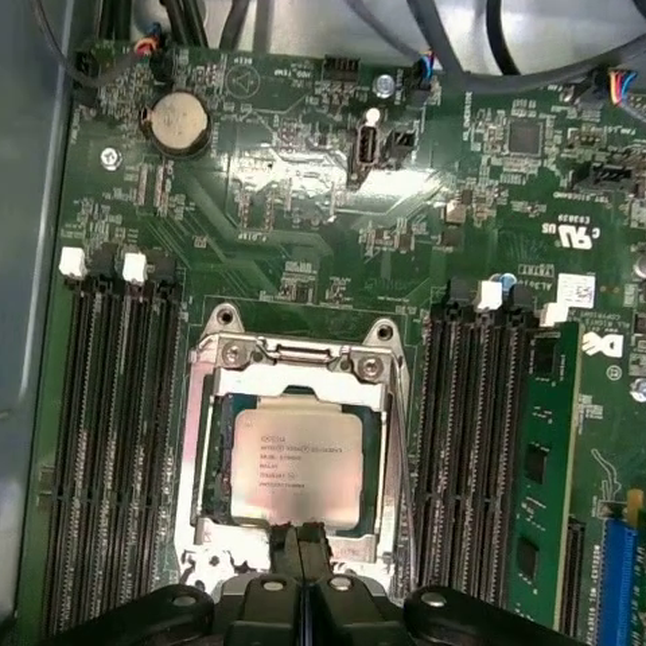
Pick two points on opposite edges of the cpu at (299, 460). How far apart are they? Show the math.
Actual span ≈ 4.3 cm
Opposite edges: (232, 456), (362, 465)
Span in the image = √((362 − 232)² + (465 − 456)²) = 130 px
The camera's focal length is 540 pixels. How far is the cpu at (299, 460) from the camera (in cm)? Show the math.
Depth = focal length × actual span ÷ span in the image = 540 × 4.3 ÷ 130 = 17.9 cm
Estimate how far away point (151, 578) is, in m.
0.184
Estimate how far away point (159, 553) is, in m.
0.183
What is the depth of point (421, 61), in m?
0.170
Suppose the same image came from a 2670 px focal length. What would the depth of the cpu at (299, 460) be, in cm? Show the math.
Depth = focal length × actual span ÷ span in the image = 2670 × 4.3 ÷ 130 = 88.3 cm
